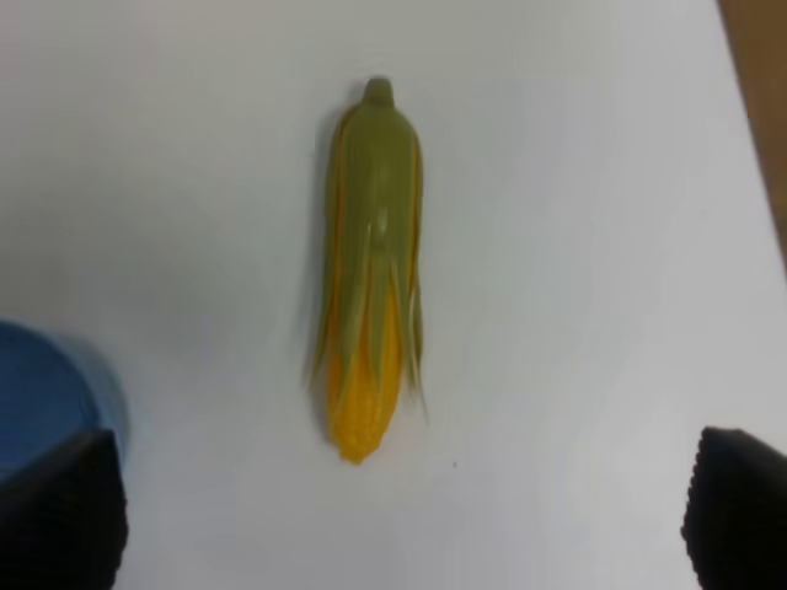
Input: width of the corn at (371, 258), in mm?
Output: It measures about 49 mm.
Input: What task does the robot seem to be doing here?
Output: Probably getting ready to pick something up
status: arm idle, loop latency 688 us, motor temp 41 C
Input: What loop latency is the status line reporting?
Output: 688 us
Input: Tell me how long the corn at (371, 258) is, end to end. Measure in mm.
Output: Somewhere around 199 mm.
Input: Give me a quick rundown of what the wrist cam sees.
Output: A toy-looking ear of corn, partly in its green husk, lies on a white surface. Part of a round blue object shows at the left edge, and there's a brown strip in the top right corner. Two dark gripper fingers poke in at the bottom corners.
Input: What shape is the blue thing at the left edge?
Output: Round, partly cut off
